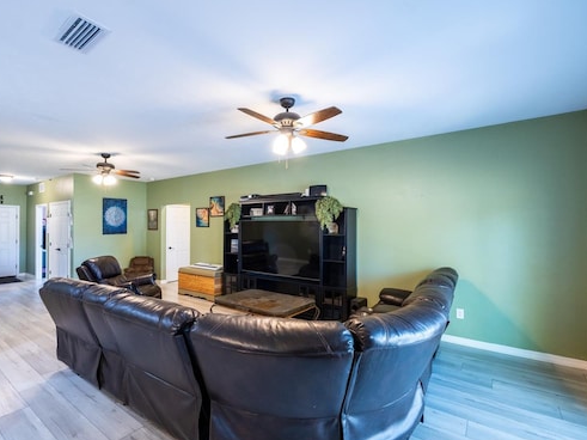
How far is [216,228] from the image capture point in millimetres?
6392

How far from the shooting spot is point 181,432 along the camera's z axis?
70.8 inches

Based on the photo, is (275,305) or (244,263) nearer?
(275,305)

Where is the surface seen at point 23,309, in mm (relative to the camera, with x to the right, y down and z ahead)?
(-4587, 1513, 4690)

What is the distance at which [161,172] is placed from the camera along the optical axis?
21.1 feet

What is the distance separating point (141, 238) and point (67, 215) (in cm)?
171

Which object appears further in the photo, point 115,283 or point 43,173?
point 43,173

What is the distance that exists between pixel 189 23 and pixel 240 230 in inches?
154

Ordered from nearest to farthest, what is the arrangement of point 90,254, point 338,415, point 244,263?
point 338,415, point 244,263, point 90,254

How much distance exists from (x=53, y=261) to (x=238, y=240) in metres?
4.99

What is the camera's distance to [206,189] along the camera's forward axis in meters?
6.56

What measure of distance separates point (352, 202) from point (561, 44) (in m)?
2.83

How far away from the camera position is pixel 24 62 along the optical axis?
209 cm

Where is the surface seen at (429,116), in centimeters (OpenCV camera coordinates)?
(143, -110, 344)

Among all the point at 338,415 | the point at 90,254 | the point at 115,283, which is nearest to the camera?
the point at 338,415

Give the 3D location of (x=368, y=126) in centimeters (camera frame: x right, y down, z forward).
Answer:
(86, -110, 373)

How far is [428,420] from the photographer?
7.43 feet

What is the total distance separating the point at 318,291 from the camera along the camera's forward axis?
4.62 metres

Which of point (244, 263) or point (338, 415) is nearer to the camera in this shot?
point (338, 415)

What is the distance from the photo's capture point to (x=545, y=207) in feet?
11.4

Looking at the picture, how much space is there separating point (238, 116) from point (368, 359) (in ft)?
8.83

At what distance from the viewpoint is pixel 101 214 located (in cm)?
671

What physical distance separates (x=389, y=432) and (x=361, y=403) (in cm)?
37
